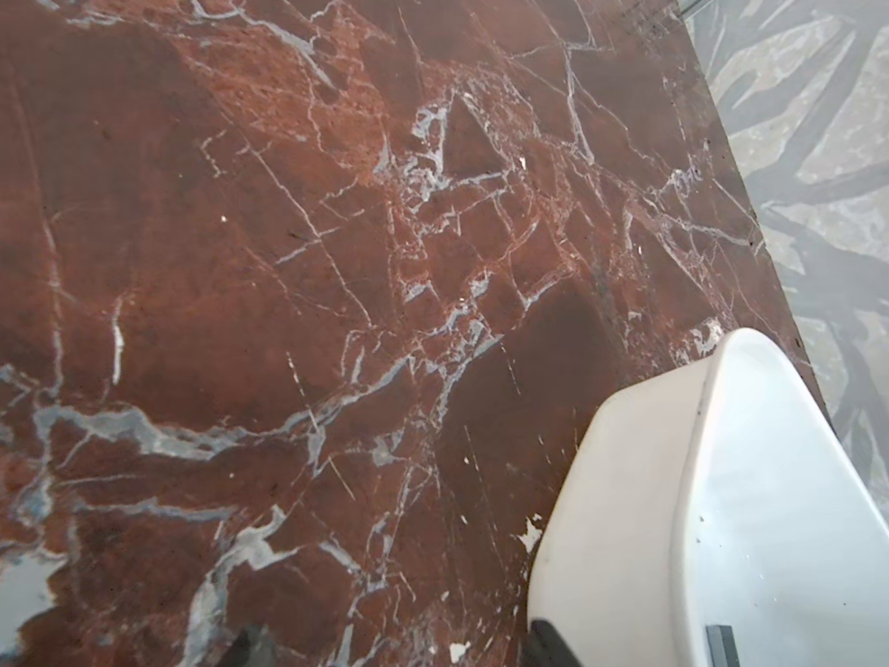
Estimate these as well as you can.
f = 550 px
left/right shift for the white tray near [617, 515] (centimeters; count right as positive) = 7.0
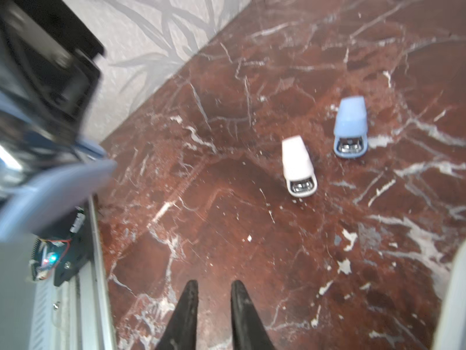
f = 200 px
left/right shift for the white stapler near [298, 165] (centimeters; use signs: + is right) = 8.2
